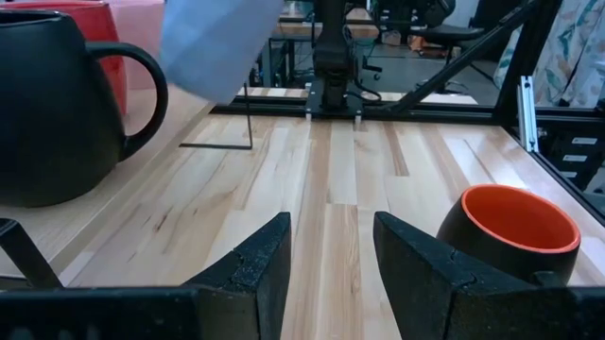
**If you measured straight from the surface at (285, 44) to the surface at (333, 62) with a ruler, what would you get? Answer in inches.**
I'd say 87.1 in.

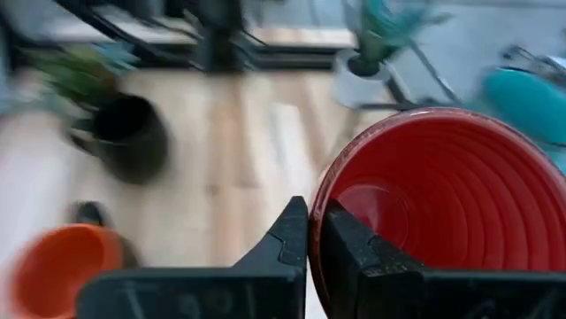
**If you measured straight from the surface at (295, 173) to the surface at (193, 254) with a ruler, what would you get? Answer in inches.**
I'd say 7.9 in.

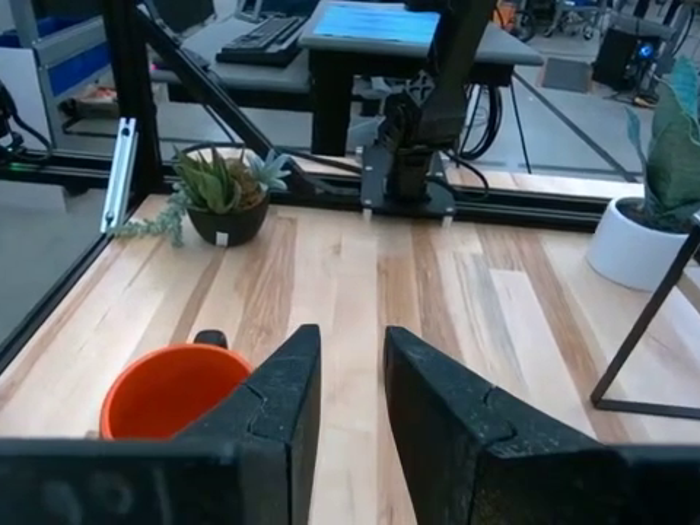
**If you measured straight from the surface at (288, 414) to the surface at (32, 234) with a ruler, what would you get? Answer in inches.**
I'd say 99.2 in.

